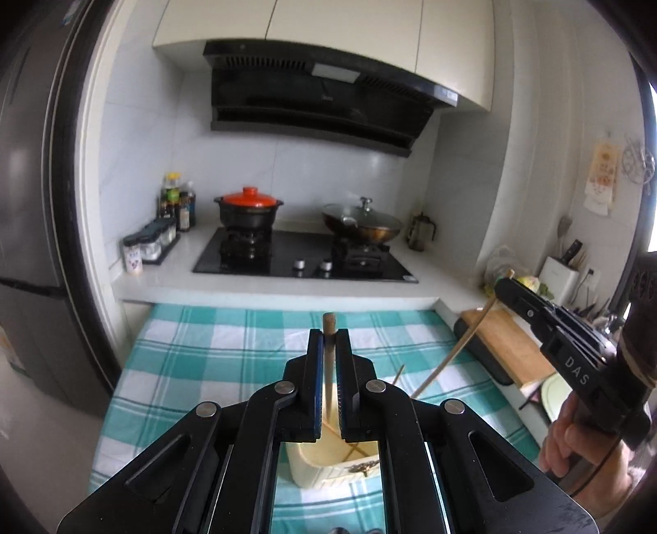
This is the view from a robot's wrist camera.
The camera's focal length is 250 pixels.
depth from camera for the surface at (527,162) 72 cm
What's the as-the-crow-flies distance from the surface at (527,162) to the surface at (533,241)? 33 cm
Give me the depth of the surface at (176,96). 75 cm
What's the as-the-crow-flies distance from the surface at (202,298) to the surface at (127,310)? 28 cm
